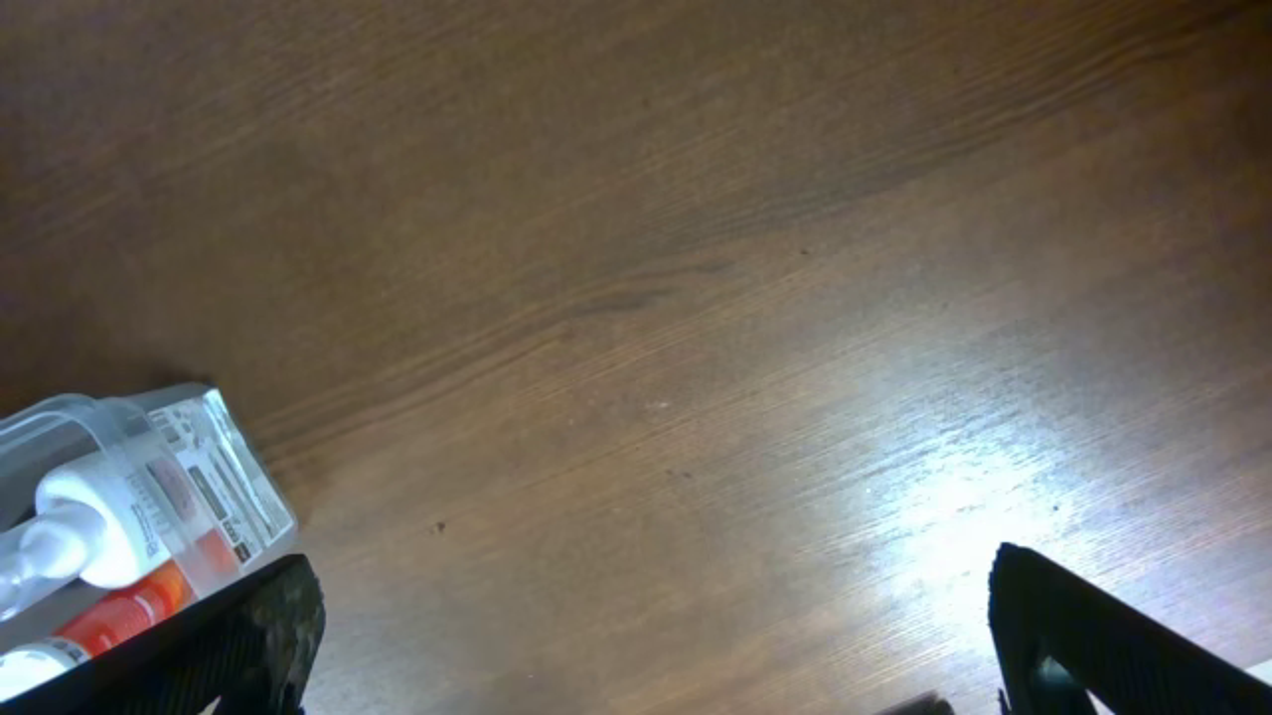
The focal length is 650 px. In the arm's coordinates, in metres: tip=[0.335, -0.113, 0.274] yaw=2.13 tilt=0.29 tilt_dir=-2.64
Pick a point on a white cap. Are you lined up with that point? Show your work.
White cap: pixel (36, 662)
Where the gripper would land: (624, 345)
Gap right in the picture ≈ -0.235 m
Gap up in the picture ≈ -0.114 m
Picture right, in the arm's axes = (cos(yaw), sin(yaw)) = (cos(2.13), sin(2.13)) = (-0.531, 0.848)
Picture up, in the arm's axes = (-sin(yaw), cos(yaw)) = (-0.848, -0.531)
Move = gap right * picture right + gap up * picture up = -0.235 * (-0.531, 0.848) + (-0.114) * (-0.848, -0.531) = (0.221, -0.139) m
Target = tip + move = (0.335, -0.113) + (0.221, -0.139) = (0.556, -0.252) m
Distance to move = sqrt(0.221^2 + (-0.139)^2) = 0.261 m
Lined up (within 0.02 m)? 0.261 >= 0.02, so no
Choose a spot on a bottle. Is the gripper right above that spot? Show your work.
Bottle: pixel (152, 598)
Where the gripper would land: (624, 345)
Gap right in the picture ≈ -0.228 m
Gap up in the picture ≈ -0.115 m
Picture right, in the arm's axes = (cos(yaw), sin(yaw)) = (cos(2.13), sin(2.13)) = (-0.531, 0.848)
Picture up, in the arm's axes = (-sin(yaw), cos(yaw)) = (-0.848, -0.531)
Move = gap right * picture right + gap up * picture up = -0.228 * (-0.531, 0.848) + (-0.115) * (-0.848, -0.531) = (0.219, -0.132) m
Target = tip + move = (0.335, -0.113) + (0.219, -0.132) = (0.554, -0.245) m
Distance to move = sqrt(0.219^2 + (-0.132)^2) = 0.256 m
Lined up (within 0.02 m)? 0.256 >= 0.02, so no
